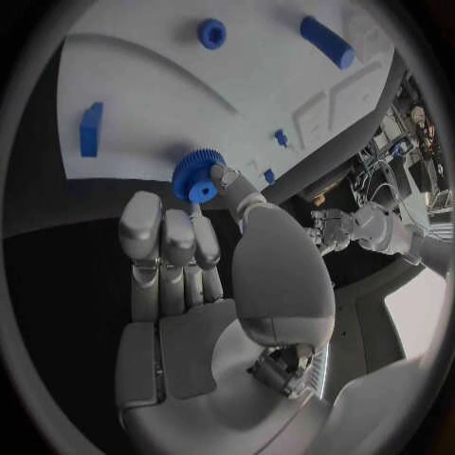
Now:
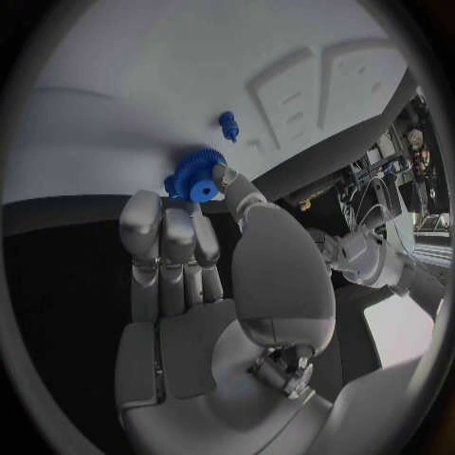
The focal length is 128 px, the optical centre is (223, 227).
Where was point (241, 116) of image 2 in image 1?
[285, 131]
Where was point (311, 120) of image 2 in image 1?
[324, 128]
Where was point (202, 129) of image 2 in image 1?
[264, 139]
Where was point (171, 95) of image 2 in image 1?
[257, 119]
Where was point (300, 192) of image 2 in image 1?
[315, 186]
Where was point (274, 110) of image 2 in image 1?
[304, 127]
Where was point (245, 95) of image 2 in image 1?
[290, 120]
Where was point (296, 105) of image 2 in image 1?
[315, 122]
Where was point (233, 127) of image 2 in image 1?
[284, 139]
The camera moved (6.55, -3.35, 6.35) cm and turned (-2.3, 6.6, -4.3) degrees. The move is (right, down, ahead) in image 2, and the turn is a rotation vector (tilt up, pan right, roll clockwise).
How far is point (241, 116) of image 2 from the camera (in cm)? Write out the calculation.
Same point in image 1: (285, 131)
Lens distortion: too large to triangulate
Depth ≈ 9.6 cm
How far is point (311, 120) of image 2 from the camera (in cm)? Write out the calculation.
Same point in image 1: (324, 128)
Lens distortion: too large to triangulate
Depth ≈ 10.8 cm
